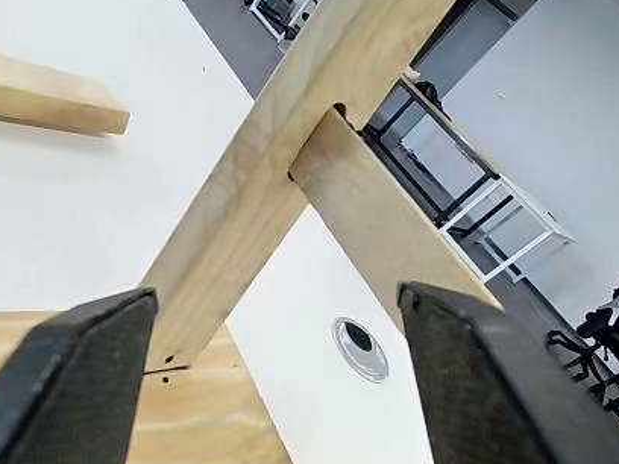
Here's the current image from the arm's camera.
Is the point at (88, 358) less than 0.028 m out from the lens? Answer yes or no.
no

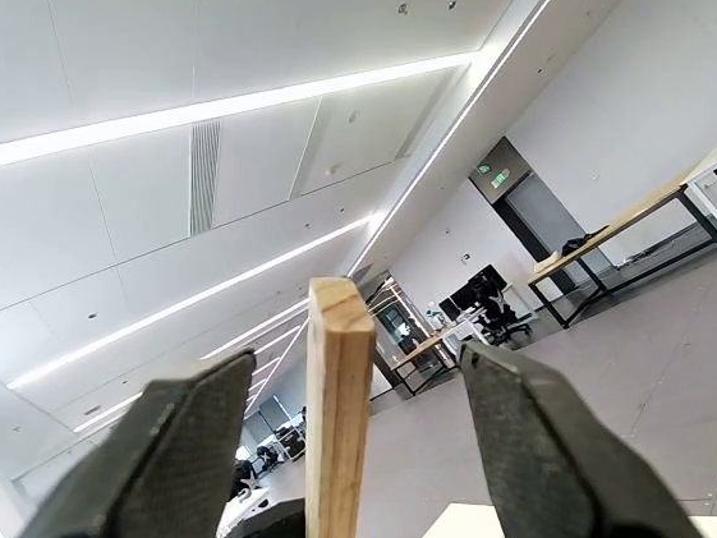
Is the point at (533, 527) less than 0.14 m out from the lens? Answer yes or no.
yes

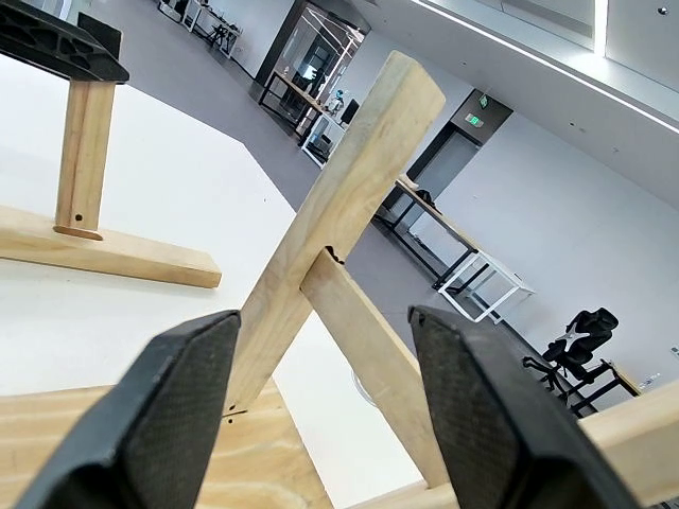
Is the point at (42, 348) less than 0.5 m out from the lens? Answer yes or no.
yes

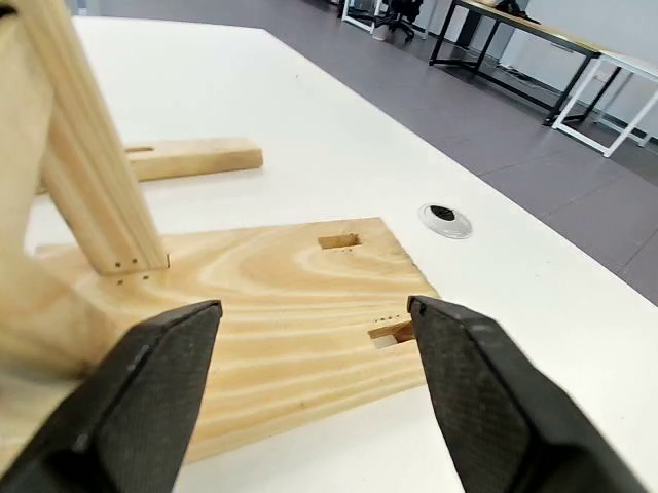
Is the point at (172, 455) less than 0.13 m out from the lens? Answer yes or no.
yes

